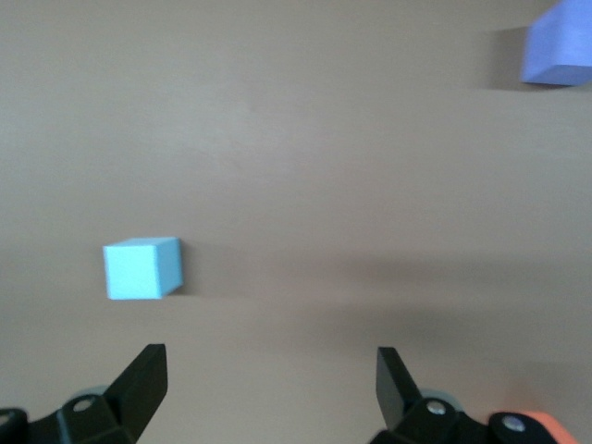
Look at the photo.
- To look directly at the purple block at (558, 46), should a person sharing the camera's viewpoint turn left or right?
= right
- If you traced a finger across the picture starting from its right side, would it hit the purple block at (558, 46) after the blue block at (141, 268)?
= no
- If the photo were flipped upside down, which of the purple block at (558, 46) or the blue block at (141, 268) would end up nearer the bottom edge?
= the purple block
